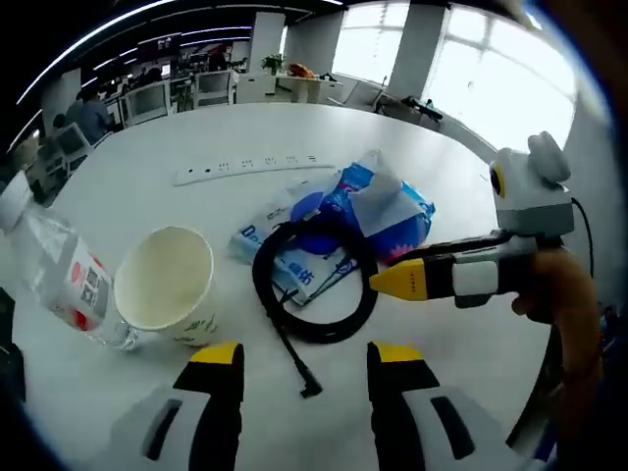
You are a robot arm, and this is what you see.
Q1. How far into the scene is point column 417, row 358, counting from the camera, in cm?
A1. 8.4

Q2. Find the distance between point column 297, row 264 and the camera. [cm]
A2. 22.0

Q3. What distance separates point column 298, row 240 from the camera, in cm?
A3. 23.7

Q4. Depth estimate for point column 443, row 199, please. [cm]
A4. 40.8

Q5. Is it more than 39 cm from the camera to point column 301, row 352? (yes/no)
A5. No.

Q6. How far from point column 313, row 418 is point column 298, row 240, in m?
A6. 0.186

